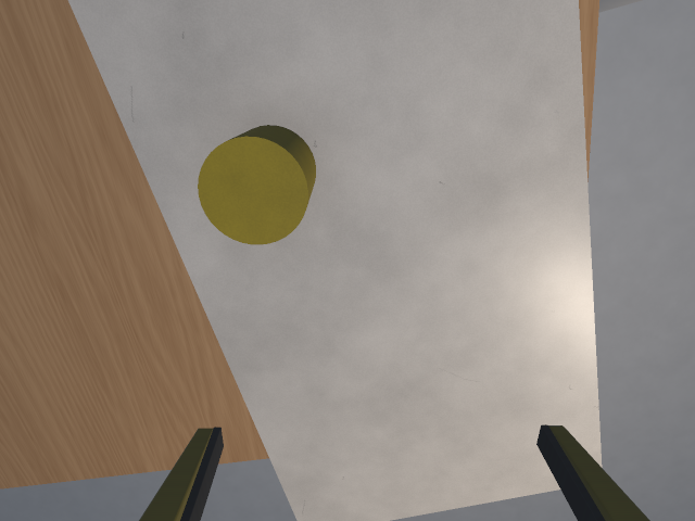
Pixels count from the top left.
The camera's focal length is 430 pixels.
The point at x=417, y=181 lies at roughly 22.0 centimeters from the camera.
The cylinder @ x=257, y=185 lies at roughly 17.1 centimeters from the camera.
The point at x=222, y=467 lies at roughly 124.7 centimeters from the camera.
The point at x=376, y=516 lies at roughly 31.3 centimeters from the camera.
The point at x=528, y=316 lies at roughly 25.0 centimeters from the camera.
The point at x=393, y=124 lies at roughly 21.0 centimeters from the camera.
As the crow flies, the cylinder @ x=257, y=185 to the point at x=528, y=316 is 17.3 centimeters.
